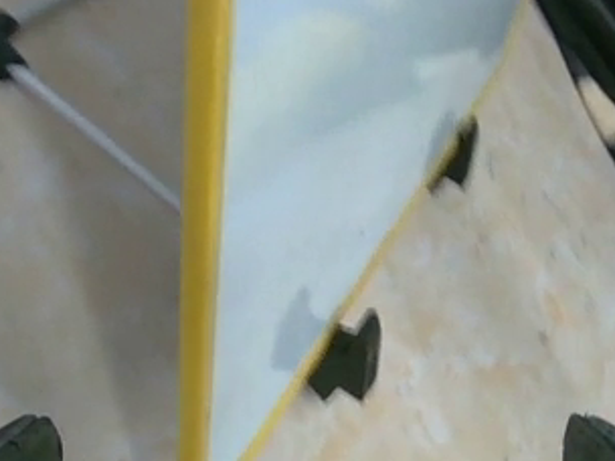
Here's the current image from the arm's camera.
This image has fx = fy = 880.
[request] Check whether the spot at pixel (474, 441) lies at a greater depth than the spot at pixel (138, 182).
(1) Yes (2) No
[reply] (1) Yes
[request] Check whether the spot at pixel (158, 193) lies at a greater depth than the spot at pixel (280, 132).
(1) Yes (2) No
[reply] (1) Yes
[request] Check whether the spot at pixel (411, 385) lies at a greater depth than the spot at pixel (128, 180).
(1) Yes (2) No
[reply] (1) Yes
